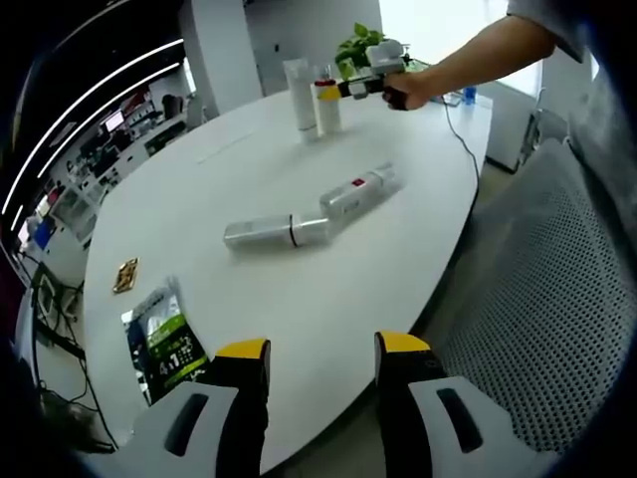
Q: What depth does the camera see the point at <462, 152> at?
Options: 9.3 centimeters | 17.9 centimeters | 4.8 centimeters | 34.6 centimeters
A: 34.6 centimeters
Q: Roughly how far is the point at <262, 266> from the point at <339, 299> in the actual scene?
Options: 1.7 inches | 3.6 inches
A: 3.6 inches
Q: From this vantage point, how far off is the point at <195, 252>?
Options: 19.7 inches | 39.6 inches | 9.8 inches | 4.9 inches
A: 9.8 inches
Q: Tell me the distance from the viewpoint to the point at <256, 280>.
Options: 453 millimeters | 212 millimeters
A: 212 millimeters
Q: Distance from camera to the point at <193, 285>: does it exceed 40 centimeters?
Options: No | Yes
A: No
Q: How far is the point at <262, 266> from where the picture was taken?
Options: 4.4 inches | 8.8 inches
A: 8.8 inches
